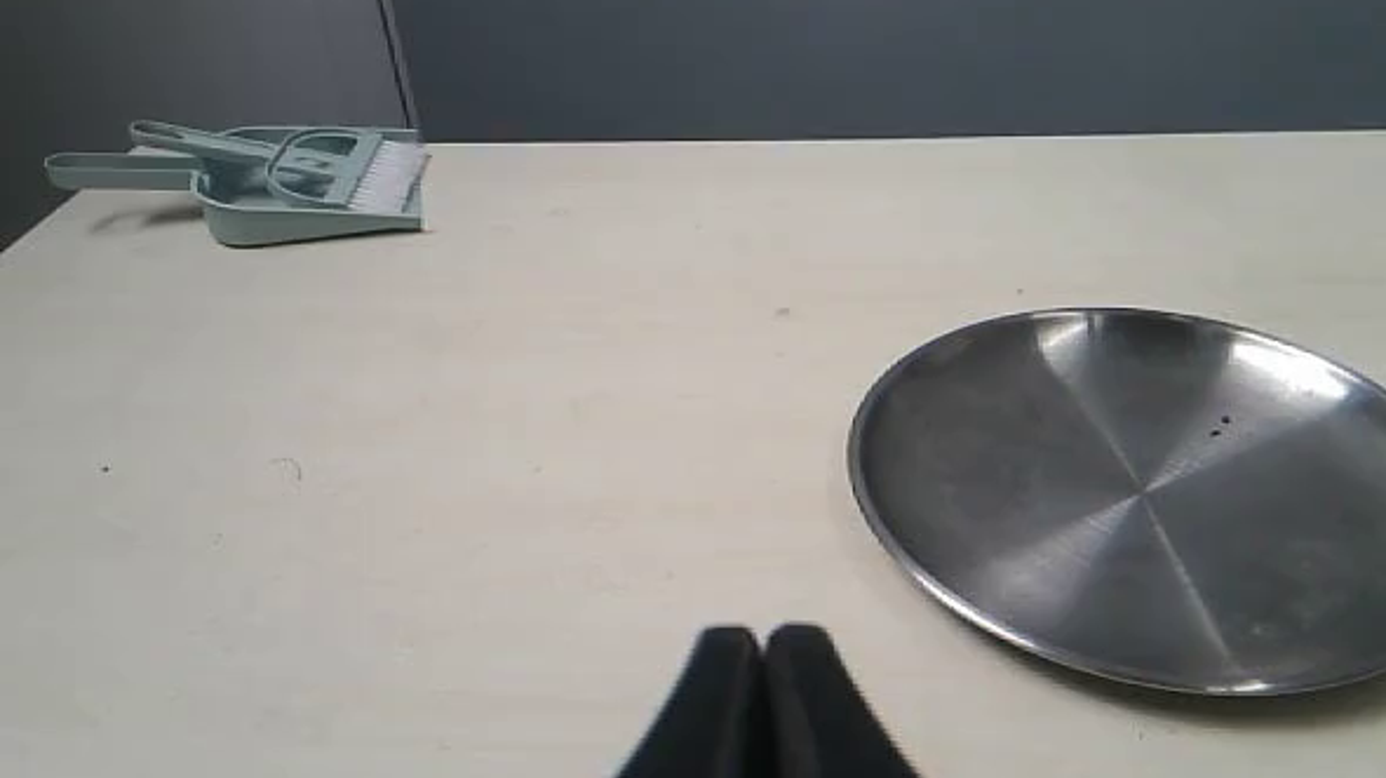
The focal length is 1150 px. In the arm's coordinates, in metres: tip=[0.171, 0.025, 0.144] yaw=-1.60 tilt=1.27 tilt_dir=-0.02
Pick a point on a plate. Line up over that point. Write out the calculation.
Plate: at (1166, 494)
Spot straight below the gripper: below the image
Gap right in the image ≈ 0.136 m
Gap up in the image ≈ 0.216 m
Image right, in the arm's axes = (cos(yaw), sin(yaw)) = (cos(-1.60), sin(-1.60)) = (-0.029, -1.000)
Image up, in the arm's axes = (-sin(yaw), cos(yaw)) = (1.000, -0.029)
Move = gap right × image right + gap up × image up = 0.136 × (-0.029, -1.000) + 0.216 × (1.000, -0.029) = (0.212, -0.142) m
Goal = tip + move = (0.171, 0.025) + (0.212, -0.142) = (0.383, -0.117) m
Length of the move = √(0.212² + (-0.142)²) = 0.255 m
Lined up before moving (within 0.02 m)? 0.255 ≥ 0.02, so no
